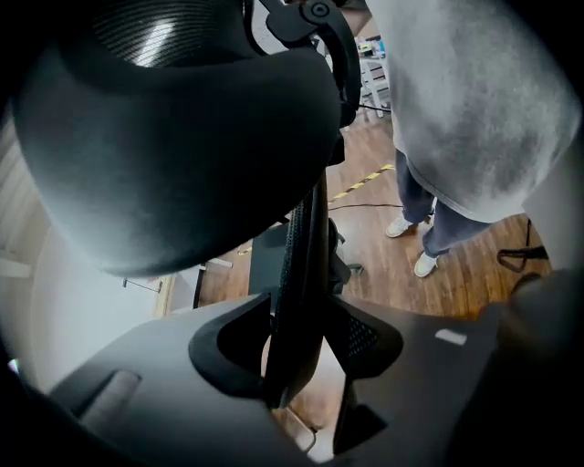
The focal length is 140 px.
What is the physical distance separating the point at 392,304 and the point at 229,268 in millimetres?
1820

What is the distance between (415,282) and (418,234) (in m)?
0.313

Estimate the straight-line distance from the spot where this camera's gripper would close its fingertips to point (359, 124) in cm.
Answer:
222.5

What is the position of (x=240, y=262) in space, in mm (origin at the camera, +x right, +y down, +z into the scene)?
(-678, 411, 1643)

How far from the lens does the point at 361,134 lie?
1.401m

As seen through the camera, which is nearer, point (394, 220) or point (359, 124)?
point (394, 220)

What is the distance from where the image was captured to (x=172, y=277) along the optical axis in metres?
1.049

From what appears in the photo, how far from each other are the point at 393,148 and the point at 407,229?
35.32 inches

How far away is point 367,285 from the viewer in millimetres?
809

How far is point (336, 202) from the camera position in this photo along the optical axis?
47.71 inches

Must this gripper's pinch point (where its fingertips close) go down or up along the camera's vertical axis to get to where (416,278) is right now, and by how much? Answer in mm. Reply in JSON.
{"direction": "down", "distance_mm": 245}

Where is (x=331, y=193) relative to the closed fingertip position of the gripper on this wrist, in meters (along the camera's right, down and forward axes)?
(0.352, -0.400, 1.174)

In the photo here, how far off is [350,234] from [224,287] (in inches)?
65.98

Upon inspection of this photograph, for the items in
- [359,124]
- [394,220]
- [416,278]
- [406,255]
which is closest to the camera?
[416,278]

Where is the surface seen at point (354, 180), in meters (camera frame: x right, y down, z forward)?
(0.567, -0.469, 1.201)

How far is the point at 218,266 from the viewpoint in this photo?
6.288 feet

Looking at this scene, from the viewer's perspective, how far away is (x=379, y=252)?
2.788 feet

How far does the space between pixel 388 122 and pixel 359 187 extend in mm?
1116

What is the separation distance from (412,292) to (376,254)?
1.099ft

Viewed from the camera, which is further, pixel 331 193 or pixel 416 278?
pixel 331 193

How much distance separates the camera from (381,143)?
3.902 feet

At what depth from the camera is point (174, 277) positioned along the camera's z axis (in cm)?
107.0

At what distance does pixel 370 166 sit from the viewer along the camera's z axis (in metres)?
1.165

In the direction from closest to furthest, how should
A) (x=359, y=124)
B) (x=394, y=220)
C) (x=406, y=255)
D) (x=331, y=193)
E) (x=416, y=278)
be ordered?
(x=416, y=278) → (x=406, y=255) → (x=394, y=220) → (x=331, y=193) → (x=359, y=124)

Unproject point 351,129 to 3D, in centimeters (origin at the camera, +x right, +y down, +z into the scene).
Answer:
(77.3, -134.7, 154.2)

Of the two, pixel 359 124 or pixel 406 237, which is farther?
pixel 359 124
